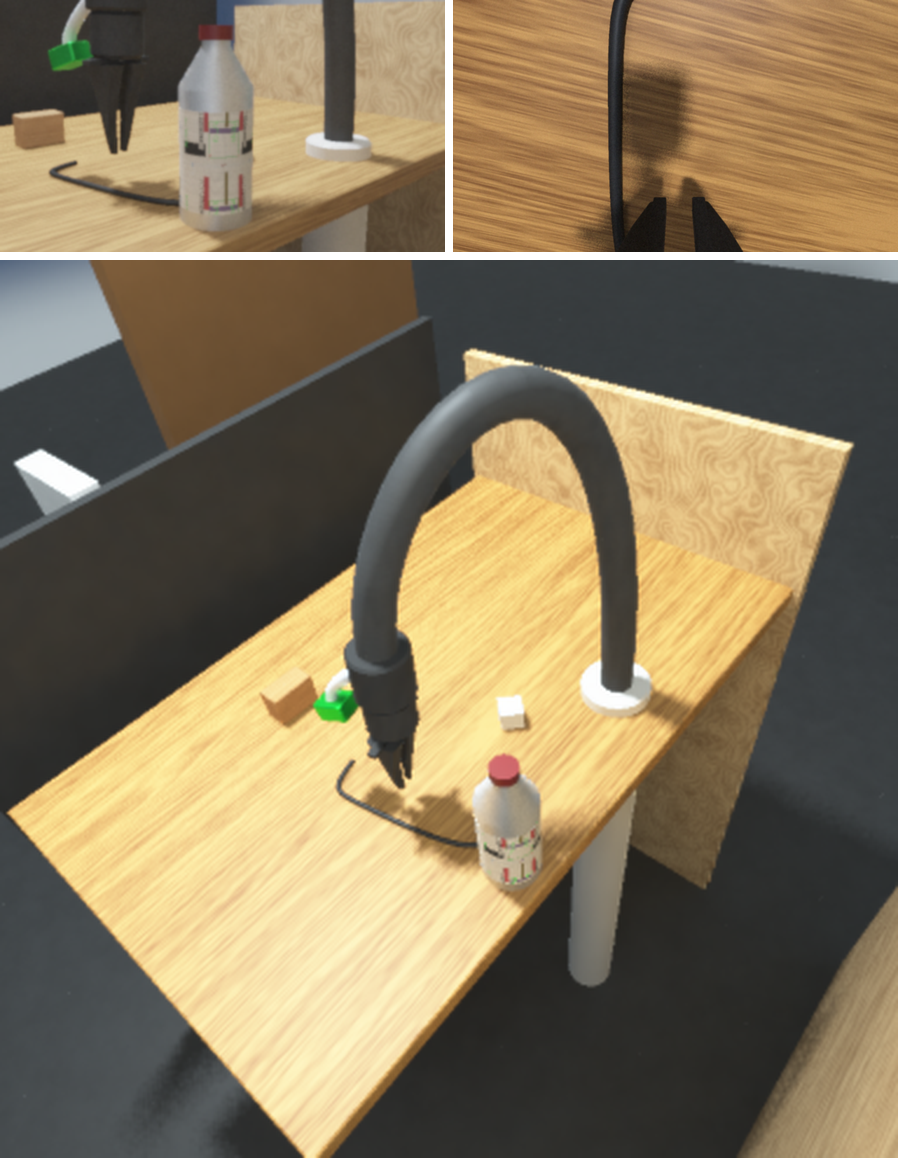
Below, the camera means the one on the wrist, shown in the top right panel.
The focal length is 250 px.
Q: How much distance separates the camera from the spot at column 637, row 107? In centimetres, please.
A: The spot at column 637, row 107 sits about 13.1 centimetres away.
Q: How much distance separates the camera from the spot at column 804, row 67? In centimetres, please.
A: The spot at column 804, row 67 sits about 12.3 centimetres away.
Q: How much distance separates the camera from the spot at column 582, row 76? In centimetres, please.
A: The spot at column 582, row 76 sits about 12.7 centimetres away.
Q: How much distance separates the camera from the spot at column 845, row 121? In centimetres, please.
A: The spot at column 845, row 121 sits about 13.1 centimetres away.
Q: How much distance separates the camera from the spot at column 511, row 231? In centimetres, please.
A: The spot at column 511, row 231 sits about 15.7 centimetres away.
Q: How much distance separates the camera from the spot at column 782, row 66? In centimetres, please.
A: The spot at column 782, row 66 sits about 12.3 centimetres away.
